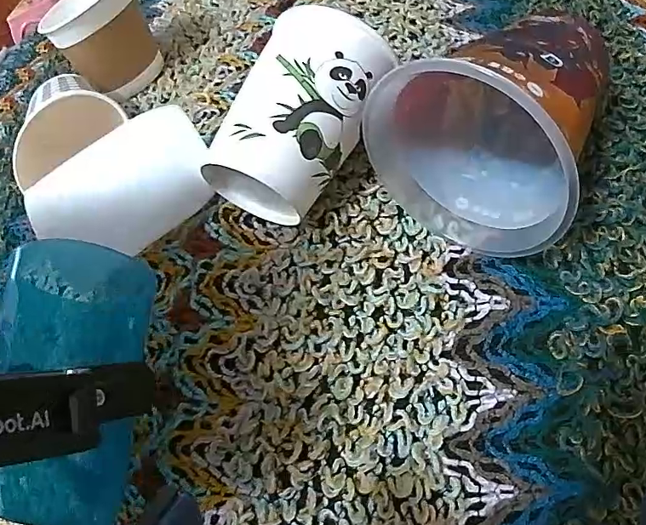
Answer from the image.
1. How far off is the blue cup at x=71, y=314 from whoever took this picture, in cm?
16.7
2. Find the depth of the patterned cloth at x=414, y=416. Measure in cm.
18.8
3. How far is the point at x=391, y=13 from me, looking through this camera, in cm?
33.0
4. So how far away from us is the point at x=420, y=488 in this picture, in cm?
17.2
5. Need depth of the point at x=591, y=498 from the camera. Measure in cm.
15.4
